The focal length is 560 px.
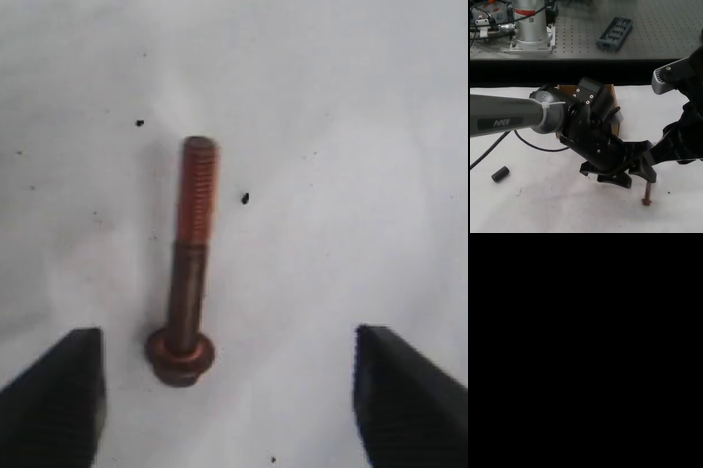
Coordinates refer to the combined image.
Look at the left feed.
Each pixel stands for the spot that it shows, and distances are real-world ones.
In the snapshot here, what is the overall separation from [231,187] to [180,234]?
3.0 cm

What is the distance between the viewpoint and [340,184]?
248mm

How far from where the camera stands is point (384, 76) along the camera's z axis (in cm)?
26.3

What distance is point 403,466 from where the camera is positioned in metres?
0.096

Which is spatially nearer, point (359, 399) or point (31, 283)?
point (359, 399)

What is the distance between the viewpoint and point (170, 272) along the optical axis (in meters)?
0.182

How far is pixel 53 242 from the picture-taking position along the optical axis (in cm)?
15.0

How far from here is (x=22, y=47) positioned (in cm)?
13.7

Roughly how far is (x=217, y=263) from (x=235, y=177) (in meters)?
0.031

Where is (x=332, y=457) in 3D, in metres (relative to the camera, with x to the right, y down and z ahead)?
(0.046, 0.105, 0.272)

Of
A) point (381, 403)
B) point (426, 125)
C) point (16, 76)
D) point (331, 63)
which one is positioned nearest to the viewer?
point (381, 403)

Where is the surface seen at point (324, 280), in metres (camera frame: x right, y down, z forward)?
(0.040, 0.020, 0.248)

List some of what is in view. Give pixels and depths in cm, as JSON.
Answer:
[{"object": "copper bolt", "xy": [185, 264], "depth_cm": 17.9}]

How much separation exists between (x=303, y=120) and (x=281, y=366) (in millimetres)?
100

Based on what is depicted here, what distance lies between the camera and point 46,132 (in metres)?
0.144

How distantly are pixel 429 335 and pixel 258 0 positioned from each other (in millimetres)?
226

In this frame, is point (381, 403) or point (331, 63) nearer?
point (381, 403)

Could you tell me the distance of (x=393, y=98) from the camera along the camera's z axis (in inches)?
10.66
